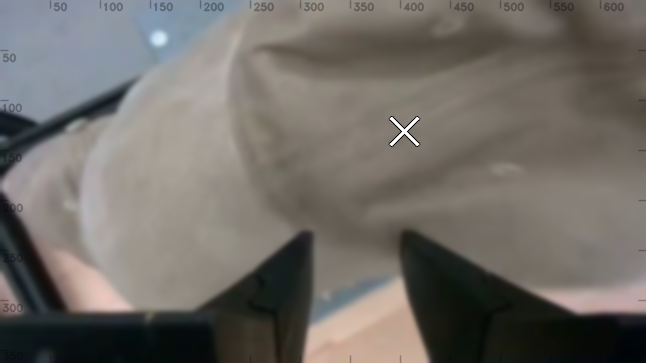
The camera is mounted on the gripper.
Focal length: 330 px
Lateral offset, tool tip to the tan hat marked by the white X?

0.8 inches to the right.

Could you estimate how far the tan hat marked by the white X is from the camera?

4.8 inches.

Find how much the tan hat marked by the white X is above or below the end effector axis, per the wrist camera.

1.3 inches up.

